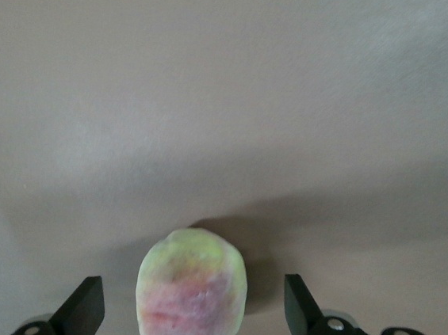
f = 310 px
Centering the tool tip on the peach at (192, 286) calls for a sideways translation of 2 millimetres left.
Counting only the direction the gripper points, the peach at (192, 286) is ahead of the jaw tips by 11 millimetres.
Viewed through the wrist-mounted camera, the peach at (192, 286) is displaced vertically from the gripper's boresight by 9 millimetres down.
